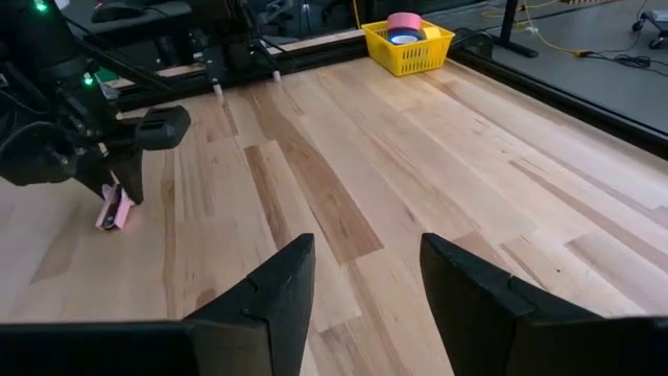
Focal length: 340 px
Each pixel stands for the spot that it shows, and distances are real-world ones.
As the crow flies, pixel 389,191 to pixel 385,318 is fourteen centimetres.
The depth of pixel 552,31 is three hundred twelve centimetres.
Along the camera's viewing axis, pixel 244,335 is five centimetres out.
Pixel 371,322 lies at roughly twenty-four centimetres from the camera.
Pixel 389,191 has a depth from the camera of thirty-five centimetres.
Pixel 633,38 is more remote from the camera than pixel 385,318 by two hundred fifty-nine centimetres.
